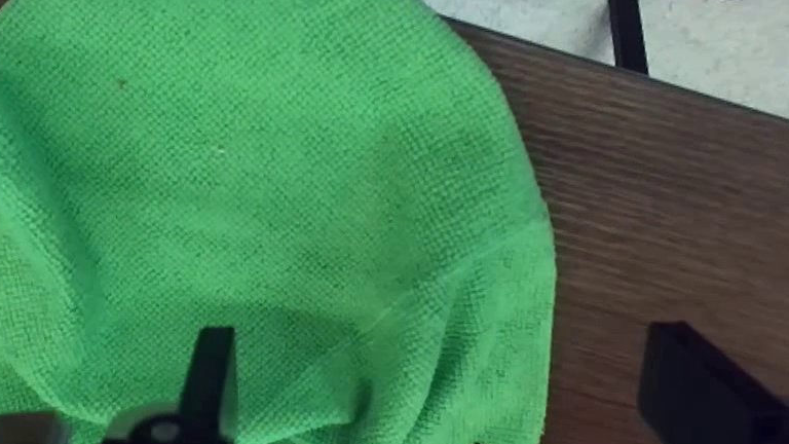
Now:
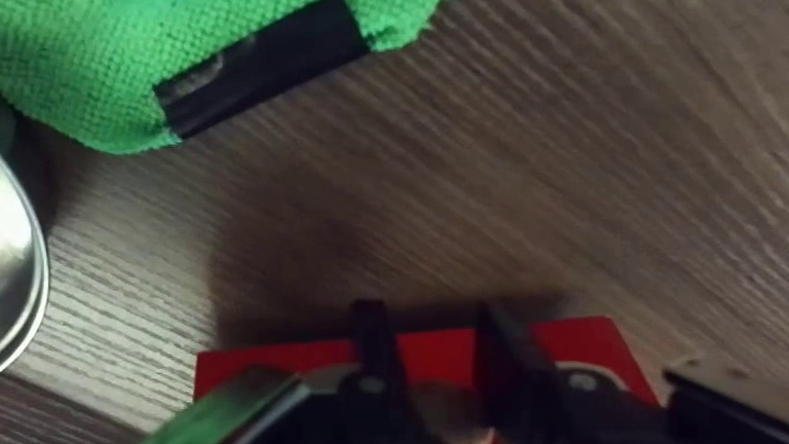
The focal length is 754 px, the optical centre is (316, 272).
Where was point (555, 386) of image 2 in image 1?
on the gripper
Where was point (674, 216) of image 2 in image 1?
out of view
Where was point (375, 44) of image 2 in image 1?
out of view
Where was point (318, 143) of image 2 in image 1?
out of view
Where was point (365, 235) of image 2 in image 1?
out of view
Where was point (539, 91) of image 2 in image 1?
out of view
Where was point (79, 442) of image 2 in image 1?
out of view
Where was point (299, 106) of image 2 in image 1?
out of view
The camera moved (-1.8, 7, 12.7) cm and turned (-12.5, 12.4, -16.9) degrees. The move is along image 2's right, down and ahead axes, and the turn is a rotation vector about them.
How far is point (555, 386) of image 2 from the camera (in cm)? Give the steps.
In image 1: it moves with the camera, so can't triangulate
Depth by eye ≈ 12.6 cm
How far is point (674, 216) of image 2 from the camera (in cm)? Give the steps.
In image 1: out of view, so can't triangulate
Depth by eye ≈ 20.9 cm
